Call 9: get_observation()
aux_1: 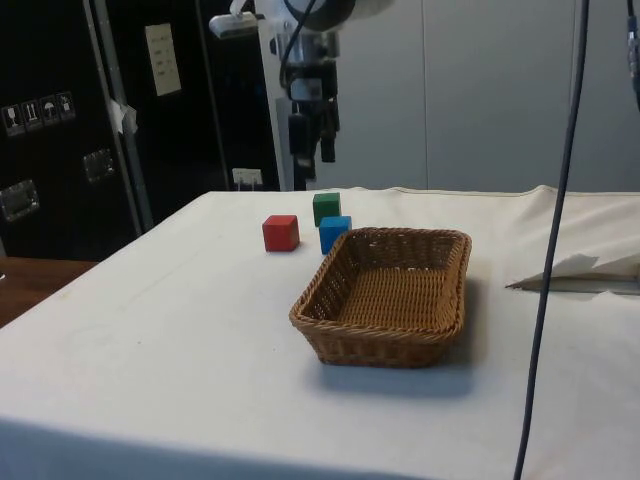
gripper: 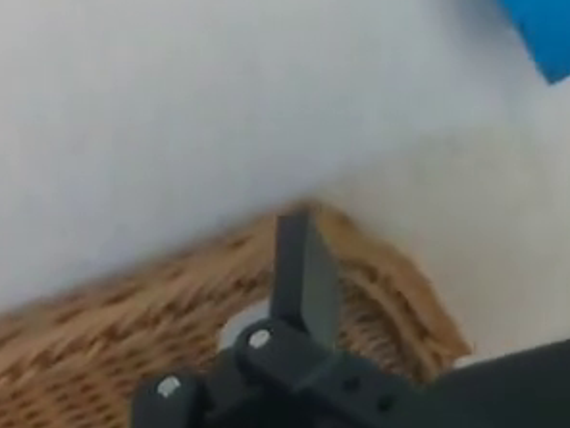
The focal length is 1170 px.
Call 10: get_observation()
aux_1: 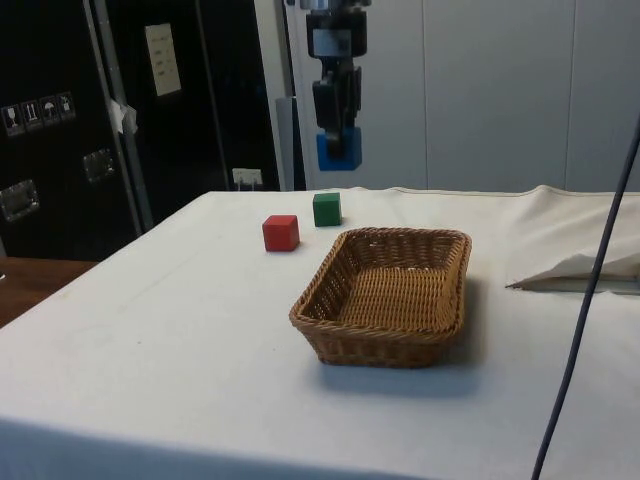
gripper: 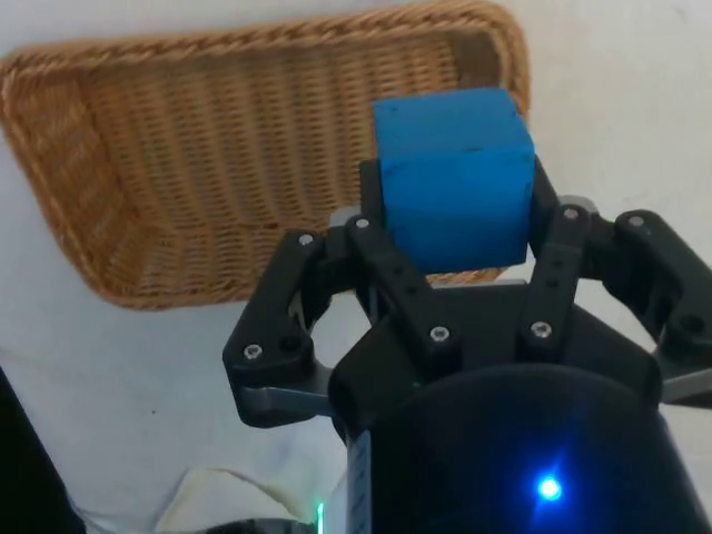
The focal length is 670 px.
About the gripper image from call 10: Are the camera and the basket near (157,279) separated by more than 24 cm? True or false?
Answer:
true
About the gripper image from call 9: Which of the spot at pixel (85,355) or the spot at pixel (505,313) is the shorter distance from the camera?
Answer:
the spot at pixel (85,355)
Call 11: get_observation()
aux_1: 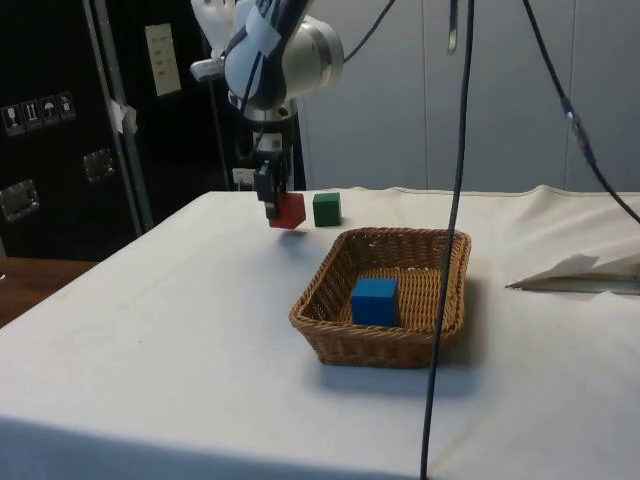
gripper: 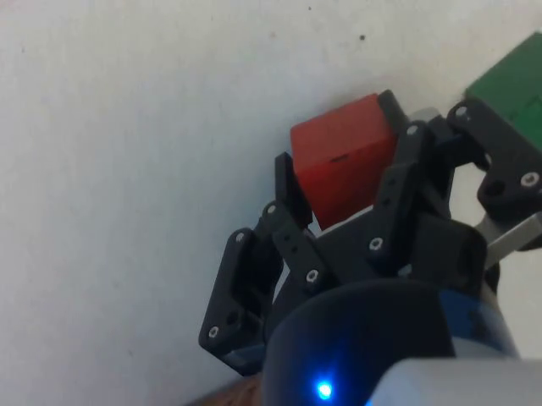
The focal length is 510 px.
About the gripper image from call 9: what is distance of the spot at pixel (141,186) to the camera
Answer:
~41.8 cm
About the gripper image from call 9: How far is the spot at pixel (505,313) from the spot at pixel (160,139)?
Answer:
~14.7 cm
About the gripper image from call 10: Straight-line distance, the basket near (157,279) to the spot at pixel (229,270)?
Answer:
~5.2 cm
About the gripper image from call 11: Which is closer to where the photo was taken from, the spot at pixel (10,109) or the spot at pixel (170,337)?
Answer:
the spot at pixel (10,109)
